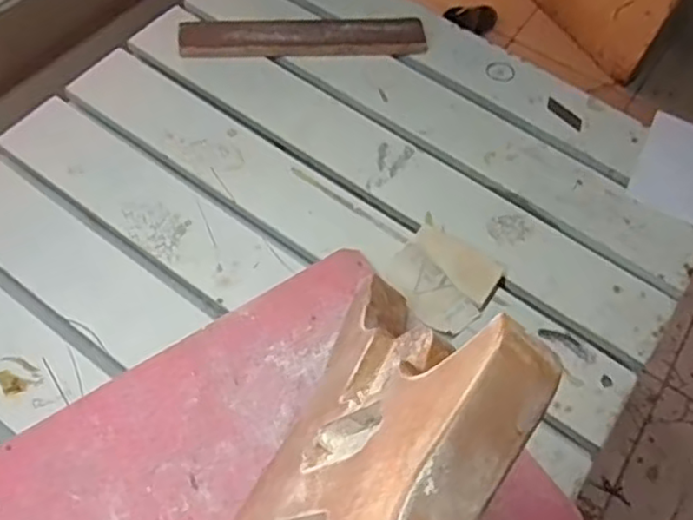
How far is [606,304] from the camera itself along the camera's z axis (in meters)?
0.68

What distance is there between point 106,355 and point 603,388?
1.546 ft

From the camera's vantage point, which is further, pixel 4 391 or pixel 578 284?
pixel 578 284

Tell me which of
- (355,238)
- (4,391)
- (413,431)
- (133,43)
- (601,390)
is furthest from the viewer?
(133,43)

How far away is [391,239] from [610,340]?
9.42 inches

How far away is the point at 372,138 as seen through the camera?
76.7 centimetres

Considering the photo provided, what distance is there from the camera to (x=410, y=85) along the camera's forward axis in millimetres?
808

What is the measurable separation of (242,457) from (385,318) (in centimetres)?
17.2

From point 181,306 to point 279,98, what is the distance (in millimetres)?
289

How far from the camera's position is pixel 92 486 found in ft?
1.73

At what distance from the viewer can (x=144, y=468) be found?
539 millimetres

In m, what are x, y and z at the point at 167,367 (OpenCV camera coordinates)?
(-0.164, 0.099, 0.589)

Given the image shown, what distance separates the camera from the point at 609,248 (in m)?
0.72

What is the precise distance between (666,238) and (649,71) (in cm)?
135.3

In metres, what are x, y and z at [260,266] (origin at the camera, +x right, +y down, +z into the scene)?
(-0.088, 0.006, 0.663)

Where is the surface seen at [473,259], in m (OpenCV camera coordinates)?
(0.127, 0.000, 0.670)

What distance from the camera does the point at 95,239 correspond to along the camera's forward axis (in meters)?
0.66

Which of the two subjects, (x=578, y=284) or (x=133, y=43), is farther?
(x=133, y=43)

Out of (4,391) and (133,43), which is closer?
(4,391)

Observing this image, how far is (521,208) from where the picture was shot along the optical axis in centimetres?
74.0

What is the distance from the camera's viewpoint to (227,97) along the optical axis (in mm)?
771

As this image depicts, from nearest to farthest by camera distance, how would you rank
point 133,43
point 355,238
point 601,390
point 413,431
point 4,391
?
point 413,431 → point 4,391 → point 601,390 → point 355,238 → point 133,43

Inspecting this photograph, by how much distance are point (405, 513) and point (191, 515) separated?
28.1cm
